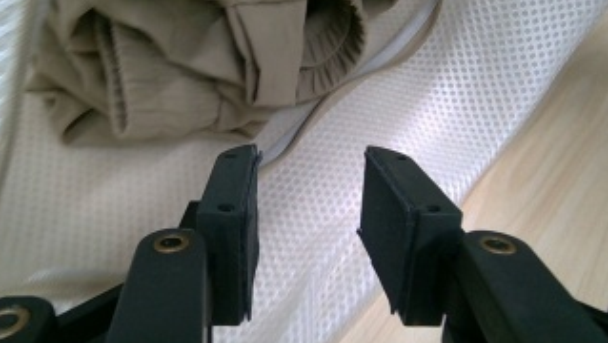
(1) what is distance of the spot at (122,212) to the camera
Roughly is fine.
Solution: 17 centimetres
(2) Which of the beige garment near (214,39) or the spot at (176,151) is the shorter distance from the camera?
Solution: The beige garment near (214,39)
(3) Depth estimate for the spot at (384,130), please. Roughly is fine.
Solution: 21 centimetres
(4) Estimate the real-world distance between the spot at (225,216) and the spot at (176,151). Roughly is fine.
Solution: 12 centimetres
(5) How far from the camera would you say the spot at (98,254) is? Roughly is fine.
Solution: 16 centimetres
